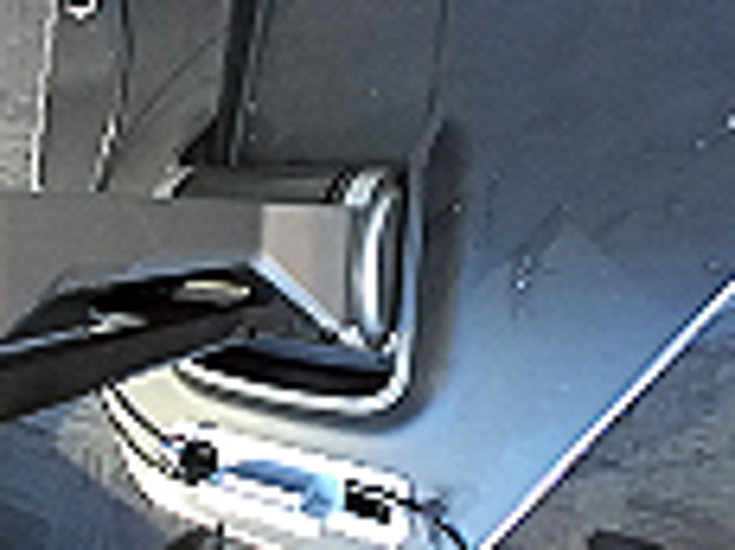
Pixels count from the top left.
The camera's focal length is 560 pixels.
Query: If you measured straight from the spot at pixel column 214, row 150 to the spot at pixel column 687, row 418 with a ruler, what would you get, in m?
Result: 0.574
Query: i need the depth for the spot at pixel column 386, row 265
In m, please.
Result: 0.373
Query: Along the viewing direction, how far away is the spot at pixel column 265, row 303, in m?
Result: 0.298
